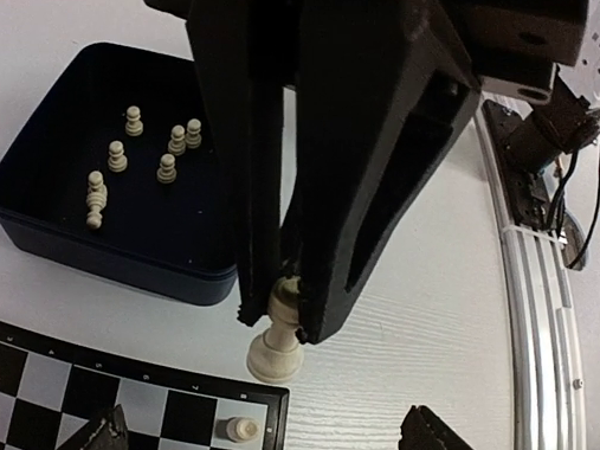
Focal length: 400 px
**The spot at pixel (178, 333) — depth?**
26.3 centimeters.

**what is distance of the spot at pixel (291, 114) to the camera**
40.0 centimeters.

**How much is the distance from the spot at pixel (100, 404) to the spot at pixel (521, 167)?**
49.9 centimeters.

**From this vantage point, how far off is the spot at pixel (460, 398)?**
30.1 centimeters.

